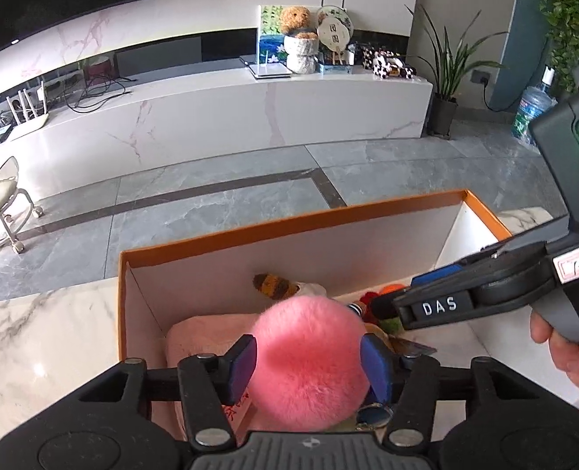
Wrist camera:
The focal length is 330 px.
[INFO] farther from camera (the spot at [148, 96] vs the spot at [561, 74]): The spot at [561, 74]
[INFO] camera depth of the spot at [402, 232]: 0.278m
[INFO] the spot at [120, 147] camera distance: 1.137m
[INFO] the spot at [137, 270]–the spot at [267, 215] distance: 0.840m
